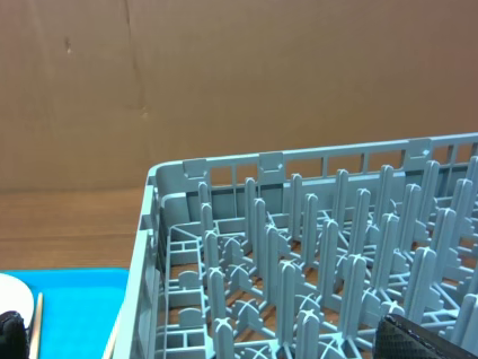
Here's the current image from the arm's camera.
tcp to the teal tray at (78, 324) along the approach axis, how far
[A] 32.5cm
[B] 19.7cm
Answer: [B] 19.7cm
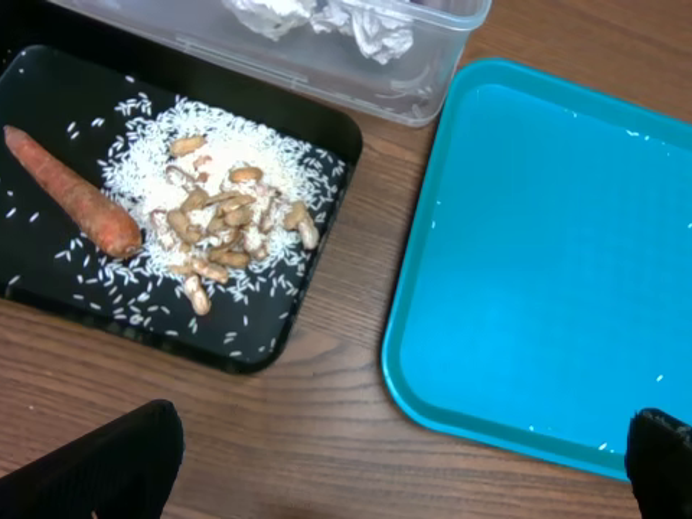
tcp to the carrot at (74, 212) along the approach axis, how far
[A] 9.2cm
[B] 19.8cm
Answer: [B] 19.8cm
